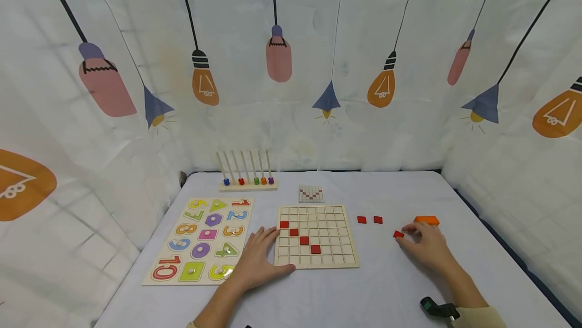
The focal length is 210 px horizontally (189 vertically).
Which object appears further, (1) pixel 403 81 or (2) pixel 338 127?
(2) pixel 338 127

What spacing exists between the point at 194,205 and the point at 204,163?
21.5 centimetres

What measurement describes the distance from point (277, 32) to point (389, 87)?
371 millimetres

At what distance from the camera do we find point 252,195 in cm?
75.0

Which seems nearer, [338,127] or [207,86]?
[207,86]

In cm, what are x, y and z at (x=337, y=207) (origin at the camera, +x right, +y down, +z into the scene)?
(12.8, 16.1, 71.0)

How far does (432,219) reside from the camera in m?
0.635

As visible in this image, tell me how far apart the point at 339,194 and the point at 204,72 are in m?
0.609

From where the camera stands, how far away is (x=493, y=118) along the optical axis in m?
0.646

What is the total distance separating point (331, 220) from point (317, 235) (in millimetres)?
75

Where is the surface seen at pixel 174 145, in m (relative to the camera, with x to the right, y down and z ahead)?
(-0.440, -0.074, 0.741)

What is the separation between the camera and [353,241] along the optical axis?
60.6cm

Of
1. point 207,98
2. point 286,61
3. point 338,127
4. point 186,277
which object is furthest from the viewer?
point 338,127

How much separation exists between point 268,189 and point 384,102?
0.517 metres

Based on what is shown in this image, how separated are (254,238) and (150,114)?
49.4 centimetres

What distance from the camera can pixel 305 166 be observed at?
0.871 metres

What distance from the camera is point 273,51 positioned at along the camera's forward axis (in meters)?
0.592

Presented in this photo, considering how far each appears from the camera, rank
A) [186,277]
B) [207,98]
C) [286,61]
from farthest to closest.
1. [207,98]
2. [286,61]
3. [186,277]

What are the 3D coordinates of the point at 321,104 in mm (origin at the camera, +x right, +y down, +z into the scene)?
(72, -218, 688)

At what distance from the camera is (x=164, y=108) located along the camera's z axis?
0.666 metres

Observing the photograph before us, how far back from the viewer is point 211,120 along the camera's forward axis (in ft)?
2.344

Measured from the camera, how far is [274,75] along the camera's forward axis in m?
0.632

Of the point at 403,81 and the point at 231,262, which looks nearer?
the point at 231,262
